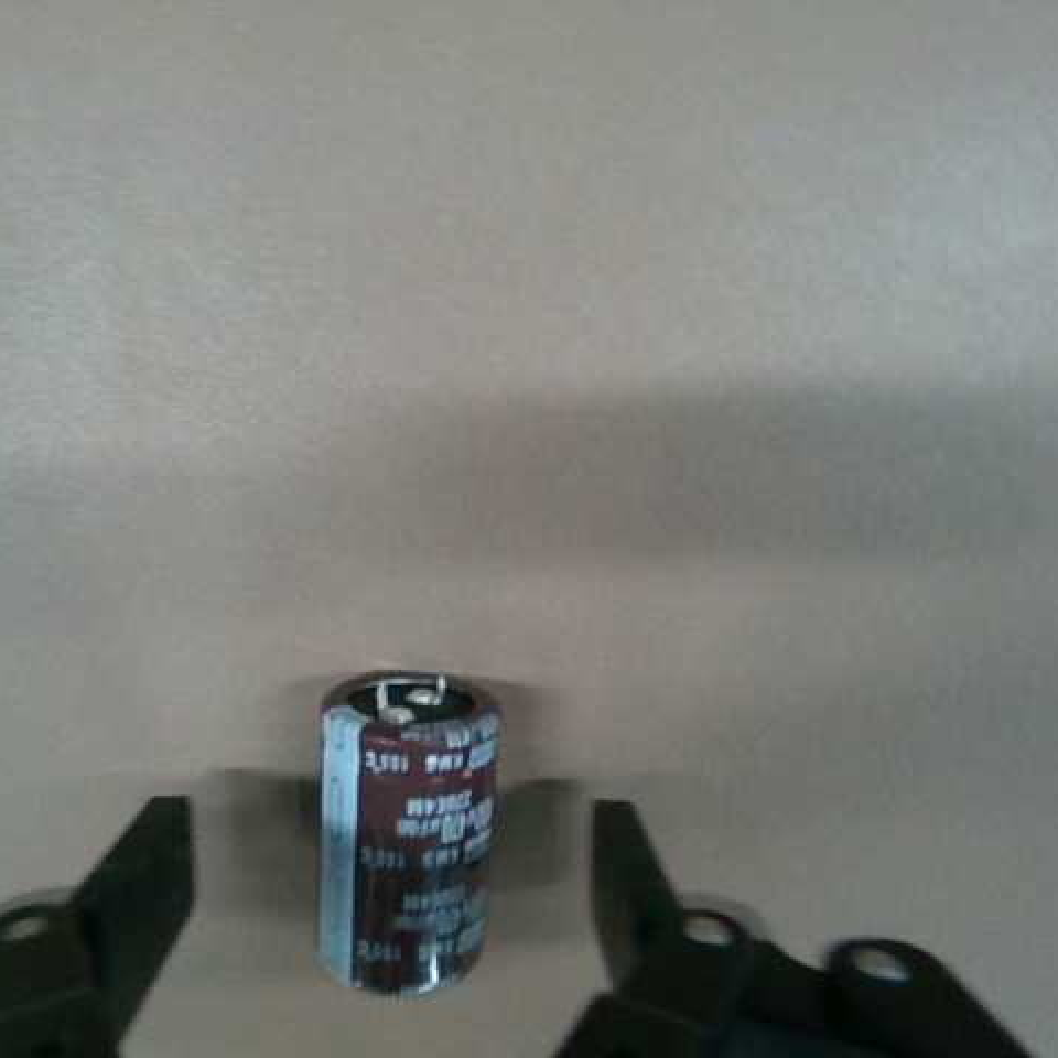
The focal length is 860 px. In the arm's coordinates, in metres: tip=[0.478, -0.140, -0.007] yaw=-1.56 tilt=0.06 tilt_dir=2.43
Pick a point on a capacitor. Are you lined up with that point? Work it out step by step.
Capacitor: at (411, 838)
Where the gripper would land: (389, 861)
Error right in the image ≈ 0.007 m
Error up in the image ≈ 0.019 m
Image right, in the arm's axes = (cos(yaw), sin(yaw)) = (cos(-1.56), sin(-1.56)) = (0.011, -1.000)
Image up, in the arm's axes = (-sin(yaw), cos(yaw)) = (1.000, 0.011)
Move = error right * image right + error up * image up = 0.007 * (0.011, -1.000) + 0.019 * (1.000, 0.011) = (0.019, -0.007) m
New position = tip + move = (0.478, -0.140) + (0.019, -0.007) = (0.497, -0.147) m
Length of the move = sqrt(0.019^2 + (-0.007)^2) = 0.02025 m
Lined up (within 0.02 m)? 0.02025 >= 0.02, so no
